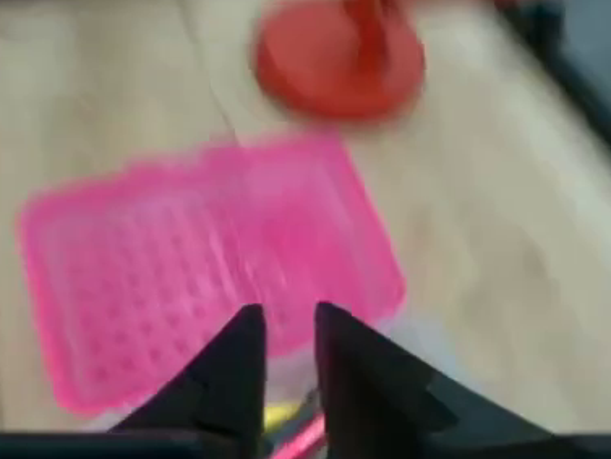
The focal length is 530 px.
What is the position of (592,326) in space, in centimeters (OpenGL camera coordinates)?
(18.7, -6.4, -37.0)

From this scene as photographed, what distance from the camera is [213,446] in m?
0.039

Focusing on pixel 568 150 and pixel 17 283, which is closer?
pixel 17 283

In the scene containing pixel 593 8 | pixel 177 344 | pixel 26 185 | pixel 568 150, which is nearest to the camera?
pixel 177 344

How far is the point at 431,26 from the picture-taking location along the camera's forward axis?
1.585 feet

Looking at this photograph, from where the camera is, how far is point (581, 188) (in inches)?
16.81

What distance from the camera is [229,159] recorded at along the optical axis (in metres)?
0.361

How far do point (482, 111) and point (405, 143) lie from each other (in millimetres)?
79

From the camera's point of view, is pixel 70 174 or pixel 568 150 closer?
pixel 70 174

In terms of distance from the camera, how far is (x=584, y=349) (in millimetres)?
361

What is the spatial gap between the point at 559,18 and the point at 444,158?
0.644 feet

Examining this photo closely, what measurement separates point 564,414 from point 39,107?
402 mm

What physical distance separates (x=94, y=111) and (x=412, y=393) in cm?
36.0

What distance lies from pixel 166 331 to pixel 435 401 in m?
0.254

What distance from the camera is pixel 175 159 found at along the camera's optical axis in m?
0.361

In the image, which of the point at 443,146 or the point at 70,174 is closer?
the point at 70,174

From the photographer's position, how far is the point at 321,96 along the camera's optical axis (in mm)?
390

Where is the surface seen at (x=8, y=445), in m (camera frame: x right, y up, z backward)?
(-0.020, -0.014, -0.032)

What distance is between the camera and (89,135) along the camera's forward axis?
1.176ft

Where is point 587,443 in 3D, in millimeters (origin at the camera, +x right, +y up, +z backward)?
(19, -14, -37)

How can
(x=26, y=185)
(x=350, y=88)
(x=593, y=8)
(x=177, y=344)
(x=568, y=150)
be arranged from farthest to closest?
(x=593, y=8)
(x=568, y=150)
(x=350, y=88)
(x=26, y=185)
(x=177, y=344)

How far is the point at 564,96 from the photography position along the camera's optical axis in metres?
0.472

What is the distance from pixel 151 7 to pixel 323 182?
21.9cm
